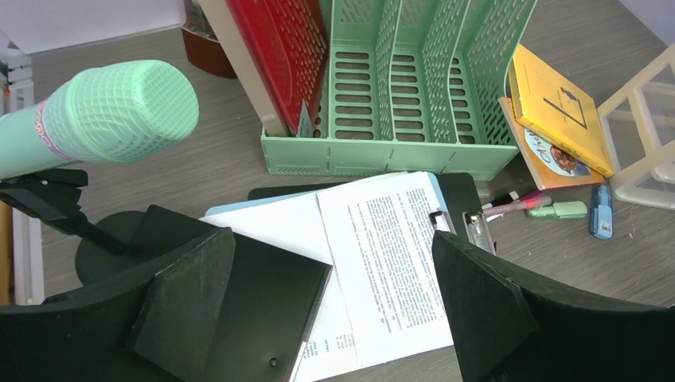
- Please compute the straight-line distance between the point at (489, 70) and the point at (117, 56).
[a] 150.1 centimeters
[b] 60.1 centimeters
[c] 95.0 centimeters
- b
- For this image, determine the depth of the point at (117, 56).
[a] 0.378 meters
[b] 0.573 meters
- b
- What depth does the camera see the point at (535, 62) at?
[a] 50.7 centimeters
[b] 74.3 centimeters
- a
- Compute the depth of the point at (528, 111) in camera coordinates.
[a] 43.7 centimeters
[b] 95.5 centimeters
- a
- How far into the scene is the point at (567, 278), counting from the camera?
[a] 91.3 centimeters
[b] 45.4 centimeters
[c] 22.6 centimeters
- b
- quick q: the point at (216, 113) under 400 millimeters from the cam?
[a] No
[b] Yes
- a
